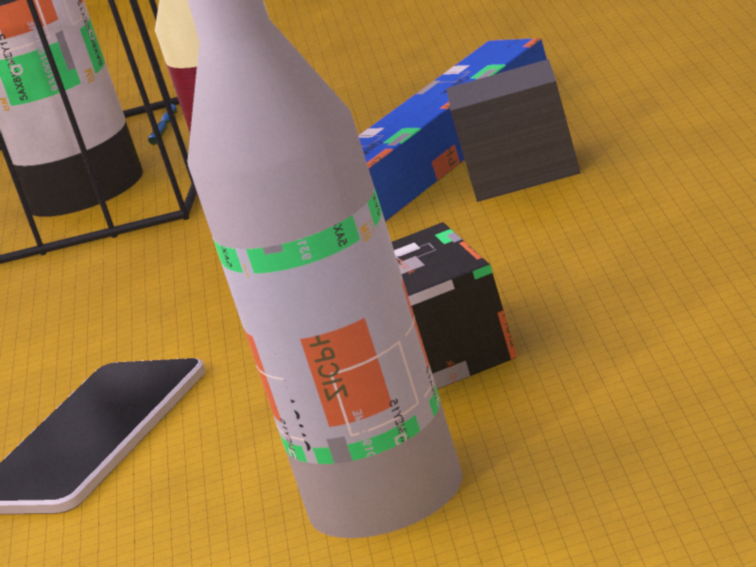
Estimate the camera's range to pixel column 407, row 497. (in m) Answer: about 1.04 metres
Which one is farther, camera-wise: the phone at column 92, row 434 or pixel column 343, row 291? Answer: the phone at column 92, row 434
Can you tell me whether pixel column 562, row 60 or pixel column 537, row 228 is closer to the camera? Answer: pixel column 537, row 228
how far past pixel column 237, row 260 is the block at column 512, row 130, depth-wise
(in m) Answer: about 0.37 metres
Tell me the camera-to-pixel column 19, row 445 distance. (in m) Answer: about 1.23 metres
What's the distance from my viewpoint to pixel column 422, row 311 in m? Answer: about 1.14 metres
